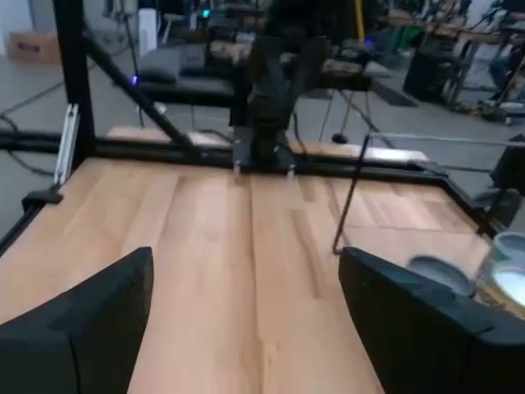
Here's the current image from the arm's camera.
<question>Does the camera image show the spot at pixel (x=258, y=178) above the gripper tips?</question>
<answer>Yes.</answer>
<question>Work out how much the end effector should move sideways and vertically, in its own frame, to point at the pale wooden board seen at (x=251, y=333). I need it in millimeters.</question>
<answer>The gripper should go 25 millimeters right and 218 millimeters down.</answer>
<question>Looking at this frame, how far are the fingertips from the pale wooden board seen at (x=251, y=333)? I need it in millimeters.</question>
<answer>Distance is 309 millimeters.</answer>
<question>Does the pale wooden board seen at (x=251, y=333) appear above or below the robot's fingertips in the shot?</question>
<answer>In the shot, the pale wooden board seen at (x=251, y=333) is below the robot's fingertips.</answer>
